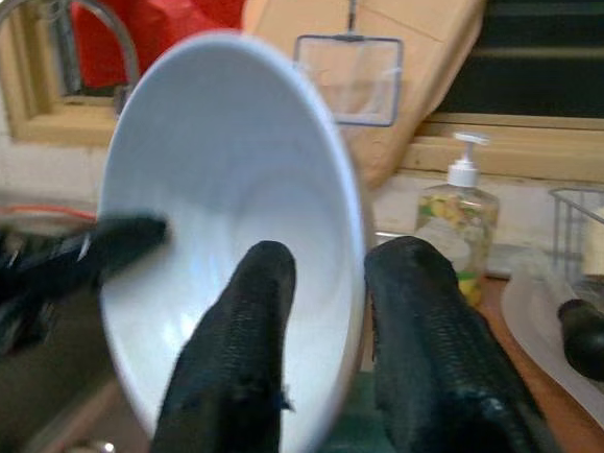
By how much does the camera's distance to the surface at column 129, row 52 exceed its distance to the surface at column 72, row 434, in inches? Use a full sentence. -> The difference in camera distance, the surface at column 129, row 52 minus the surface at column 72, row 434, is 3.6 inches.
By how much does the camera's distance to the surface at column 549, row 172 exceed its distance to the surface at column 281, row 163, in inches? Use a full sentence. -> The difference in camera distance, the surface at column 549, row 172 minus the surface at column 281, row 163, is 12.9 inches.
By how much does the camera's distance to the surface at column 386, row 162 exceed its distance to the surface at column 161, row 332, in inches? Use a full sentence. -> The difference in camera distance, the surface at column 386, row 162 minus the surface at column 161, row 332, is 12.7 inches.
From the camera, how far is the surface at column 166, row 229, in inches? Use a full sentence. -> Measured from the camera, the surface at column 166, row 229 is 9.0 inches away.
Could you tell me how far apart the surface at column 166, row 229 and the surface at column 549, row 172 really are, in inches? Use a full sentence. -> Between the surface at column 166, row 229 and the surface at column 549, row 172, the distance is 18.9 inches.
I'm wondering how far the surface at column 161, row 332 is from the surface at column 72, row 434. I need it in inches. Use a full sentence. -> The actual distance between the surface at column 72, row 434 and the surface at column 161, row 332 is close to 13.5 inches.
